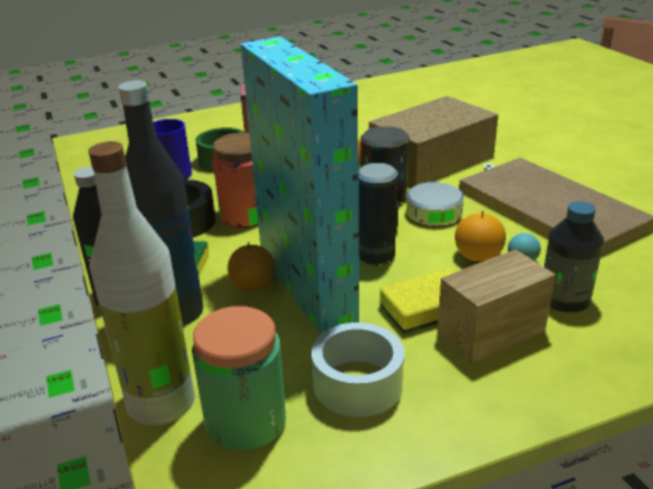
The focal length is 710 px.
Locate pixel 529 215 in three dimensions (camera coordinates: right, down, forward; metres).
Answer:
(0.291, -0.041, 1.039)

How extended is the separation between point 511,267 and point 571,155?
511 mm

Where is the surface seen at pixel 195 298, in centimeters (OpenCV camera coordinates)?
(-16.4, 6.7, 87.3)

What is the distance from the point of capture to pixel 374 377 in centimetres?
71.8

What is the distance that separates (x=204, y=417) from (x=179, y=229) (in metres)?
0.228

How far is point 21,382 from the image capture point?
214.1 centimetres

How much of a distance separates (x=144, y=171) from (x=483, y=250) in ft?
1.483

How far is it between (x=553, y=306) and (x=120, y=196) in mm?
545

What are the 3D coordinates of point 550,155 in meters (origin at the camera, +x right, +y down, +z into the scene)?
(0.387, -0.154, 1.254)

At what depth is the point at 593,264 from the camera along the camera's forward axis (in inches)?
33.33

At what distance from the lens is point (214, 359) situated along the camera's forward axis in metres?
0.639

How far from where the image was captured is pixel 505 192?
110.0cm

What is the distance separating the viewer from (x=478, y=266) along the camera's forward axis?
82.6 centimetres

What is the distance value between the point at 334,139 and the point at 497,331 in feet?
0.932

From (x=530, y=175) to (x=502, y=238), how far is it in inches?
9.33

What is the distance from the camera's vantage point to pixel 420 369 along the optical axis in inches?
31.41

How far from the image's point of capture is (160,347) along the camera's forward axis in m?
0.685

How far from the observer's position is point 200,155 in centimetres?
124.6
